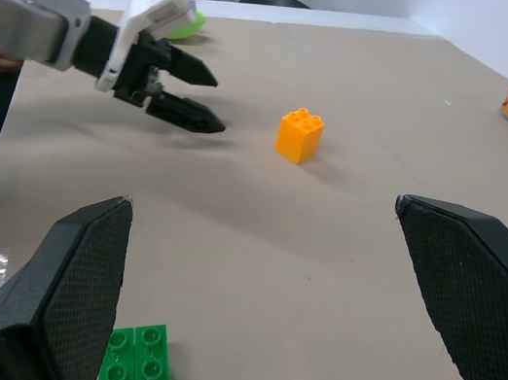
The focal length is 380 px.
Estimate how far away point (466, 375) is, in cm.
7.3
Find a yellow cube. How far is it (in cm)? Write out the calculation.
Pixel: (299, 135)
Endpoints: (291, 159), (307, 110)
Span in pixels = √((307 - 291)² + (159 - 110)²) = 52 px
Actual span ≈ 4.8 cm
Distance = focal length · actual span / span in pixels = 380 · 4.8 / 52 = 35.1 cm
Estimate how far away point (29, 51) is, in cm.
28.4
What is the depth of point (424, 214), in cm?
8.7
